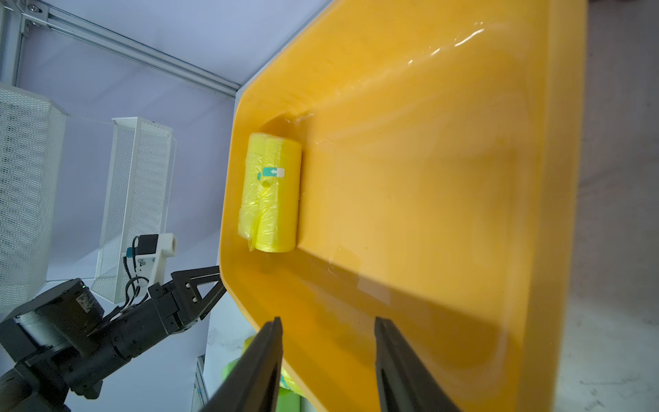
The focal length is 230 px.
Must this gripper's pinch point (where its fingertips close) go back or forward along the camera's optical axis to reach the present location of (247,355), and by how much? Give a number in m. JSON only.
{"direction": "back", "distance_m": 0.021}

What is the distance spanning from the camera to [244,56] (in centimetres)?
51.2

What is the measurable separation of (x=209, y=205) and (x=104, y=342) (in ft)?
1.315

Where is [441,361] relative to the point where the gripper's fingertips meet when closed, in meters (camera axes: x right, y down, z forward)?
(0.075, 0.046, 0.055)

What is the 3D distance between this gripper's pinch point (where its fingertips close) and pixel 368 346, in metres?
0.107

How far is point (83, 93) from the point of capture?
490 millimetres

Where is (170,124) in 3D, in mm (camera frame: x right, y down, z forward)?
(-393, -184, 586)

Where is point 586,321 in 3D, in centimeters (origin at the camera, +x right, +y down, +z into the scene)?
(12.1, 5.2, 10.7)

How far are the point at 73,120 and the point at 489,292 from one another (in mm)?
728

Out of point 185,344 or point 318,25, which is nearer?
point 318,25

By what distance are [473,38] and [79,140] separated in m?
0.691

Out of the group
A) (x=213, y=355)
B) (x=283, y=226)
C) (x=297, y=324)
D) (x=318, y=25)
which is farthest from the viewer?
(x=213, y=355)

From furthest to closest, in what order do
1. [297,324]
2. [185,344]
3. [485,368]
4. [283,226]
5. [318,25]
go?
[185,344]
[283,226]
[297,324]
[318,25]
[485,368]

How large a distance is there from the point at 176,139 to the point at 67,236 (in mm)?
289

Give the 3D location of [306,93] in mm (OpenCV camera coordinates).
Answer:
(-22, -120, 275)

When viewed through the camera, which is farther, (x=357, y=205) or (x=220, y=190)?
(x=220, y=190)

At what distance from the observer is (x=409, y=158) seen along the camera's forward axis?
0.185 meters

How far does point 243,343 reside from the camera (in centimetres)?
41.5

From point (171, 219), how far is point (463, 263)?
66.7 centimetres

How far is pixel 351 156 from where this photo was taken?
239 millimetres

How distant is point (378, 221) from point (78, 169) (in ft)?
2.063

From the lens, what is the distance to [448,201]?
159 millimetres

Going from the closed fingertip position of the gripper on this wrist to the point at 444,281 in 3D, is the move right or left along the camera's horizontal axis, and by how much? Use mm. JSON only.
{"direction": "right", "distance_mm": 79}

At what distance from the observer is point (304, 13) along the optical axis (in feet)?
1.206

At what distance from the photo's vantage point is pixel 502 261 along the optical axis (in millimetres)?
131

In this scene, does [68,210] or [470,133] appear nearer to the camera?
[470,133]

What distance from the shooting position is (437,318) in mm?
156
